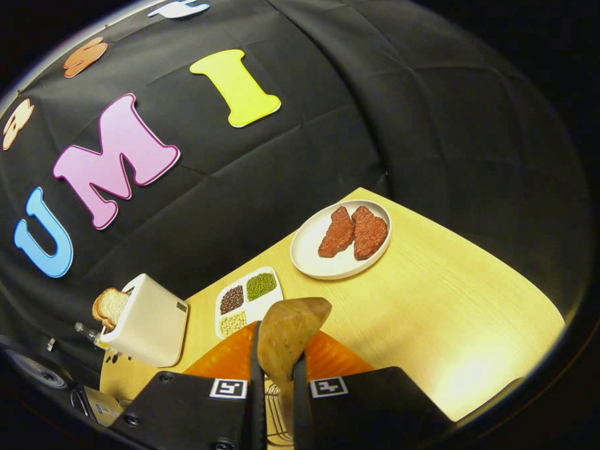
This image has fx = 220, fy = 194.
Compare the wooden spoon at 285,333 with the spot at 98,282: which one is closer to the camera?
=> the wooden spoon at 285,333
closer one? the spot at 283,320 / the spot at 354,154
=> the spot at 283,320
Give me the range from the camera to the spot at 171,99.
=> ~15.4 inches
